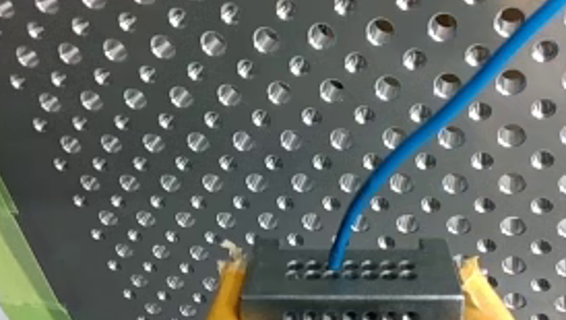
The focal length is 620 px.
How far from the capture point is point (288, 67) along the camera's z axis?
22.1 centimetres

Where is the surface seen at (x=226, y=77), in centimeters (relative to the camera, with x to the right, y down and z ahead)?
(-2.0, -3.0, 23.2)

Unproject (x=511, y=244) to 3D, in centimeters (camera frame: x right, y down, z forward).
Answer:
(8.9, 3.3, 23.4)

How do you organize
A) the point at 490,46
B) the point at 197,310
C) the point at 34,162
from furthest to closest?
the point at 197,310
the point at 34,162
the point at 490,46

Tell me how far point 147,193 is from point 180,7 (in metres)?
0.092

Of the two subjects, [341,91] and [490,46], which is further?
[341,91]

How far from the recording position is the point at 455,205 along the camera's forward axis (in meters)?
0.232

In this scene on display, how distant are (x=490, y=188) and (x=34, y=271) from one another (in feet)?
0.799

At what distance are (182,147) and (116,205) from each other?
5.4 cm

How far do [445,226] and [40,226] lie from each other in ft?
0.649

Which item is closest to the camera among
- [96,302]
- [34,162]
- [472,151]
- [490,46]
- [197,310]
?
[490,46]

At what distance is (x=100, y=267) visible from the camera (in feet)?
1.056

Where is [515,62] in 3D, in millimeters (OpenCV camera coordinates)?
(74, -31, 194)

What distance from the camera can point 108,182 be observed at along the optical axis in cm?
28.3

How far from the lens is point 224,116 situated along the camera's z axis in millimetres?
242

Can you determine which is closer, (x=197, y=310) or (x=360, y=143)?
(x=360, y=143)

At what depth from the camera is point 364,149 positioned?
0.756 ft

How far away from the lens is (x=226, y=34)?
22.2 cm

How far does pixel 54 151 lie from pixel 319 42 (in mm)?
136

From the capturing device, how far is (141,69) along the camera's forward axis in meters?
0.242

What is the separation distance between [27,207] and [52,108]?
0.066m

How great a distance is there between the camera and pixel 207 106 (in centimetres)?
24.3

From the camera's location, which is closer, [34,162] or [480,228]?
[480,228]
